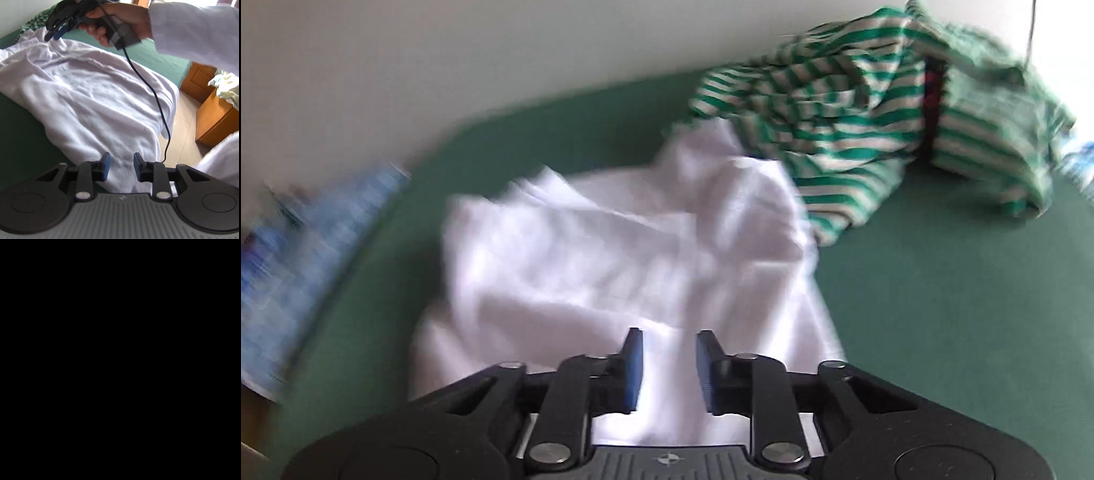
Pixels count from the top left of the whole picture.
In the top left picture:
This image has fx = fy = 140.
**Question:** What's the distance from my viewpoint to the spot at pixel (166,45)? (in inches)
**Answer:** ~7.0 in

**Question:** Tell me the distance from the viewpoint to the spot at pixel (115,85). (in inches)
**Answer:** ~10.2 in

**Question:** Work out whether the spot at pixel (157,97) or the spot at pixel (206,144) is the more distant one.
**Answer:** the spot at pixel (206,144)

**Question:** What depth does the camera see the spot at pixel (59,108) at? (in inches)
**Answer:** ~7.6 in

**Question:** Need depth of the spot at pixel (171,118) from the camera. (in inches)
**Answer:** ~10.4 in

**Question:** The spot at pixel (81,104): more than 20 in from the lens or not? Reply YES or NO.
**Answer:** NO

